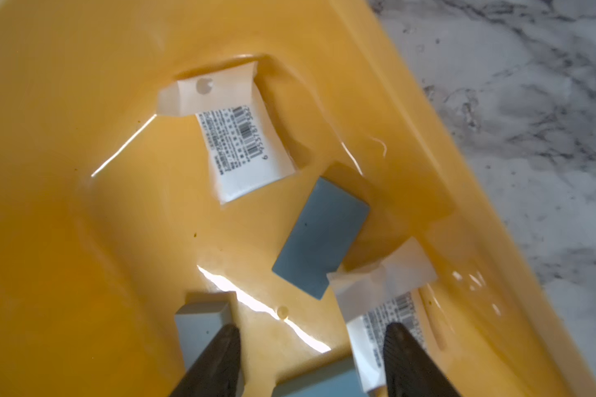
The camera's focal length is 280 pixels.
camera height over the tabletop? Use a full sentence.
The camera is 12.6cm above the tabletop.

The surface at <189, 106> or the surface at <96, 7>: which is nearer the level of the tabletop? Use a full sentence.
The one that's lower is the surface at <189, 106>.

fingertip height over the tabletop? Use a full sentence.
To bring its tips level with the tabletop, the hand must descend 3.8cm.

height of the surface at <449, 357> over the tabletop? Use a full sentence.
Relative to the tabletop, the height of the surface at <449, 357> is 0.0cm.

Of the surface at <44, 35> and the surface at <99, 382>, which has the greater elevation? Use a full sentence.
The one that's higher is the surface at <44, 35>.

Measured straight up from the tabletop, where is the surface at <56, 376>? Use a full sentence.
Measured up from the tabletop, the surface at <56, 376> is at 4.1cm.

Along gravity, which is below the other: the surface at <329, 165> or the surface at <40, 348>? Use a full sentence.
The one that's lower is the surface at <329, 165>.

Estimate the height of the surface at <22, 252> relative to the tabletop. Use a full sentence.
Relative to the tabletop, the height of the surface at <22, 252> is 3.3cm.

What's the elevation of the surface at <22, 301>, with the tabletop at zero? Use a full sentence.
The surface at <22, 301> is 3.9cm above the tabletop.

